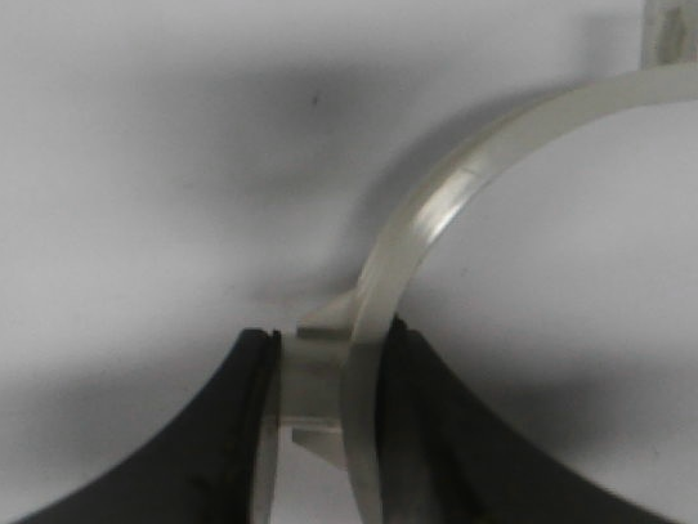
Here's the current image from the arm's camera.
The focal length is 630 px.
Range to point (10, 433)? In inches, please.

The camera is 5.6 inches from point (10, 433).

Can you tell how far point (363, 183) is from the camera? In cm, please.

Point (363, 183) sits about 14.5 centimetres away.

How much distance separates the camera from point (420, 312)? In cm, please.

Roughly 15.3 centimetres.

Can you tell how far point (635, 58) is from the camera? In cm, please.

Approximately 15.2 centimetres.

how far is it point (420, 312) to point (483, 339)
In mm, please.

approx 18 millimetres

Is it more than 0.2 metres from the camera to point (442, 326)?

no

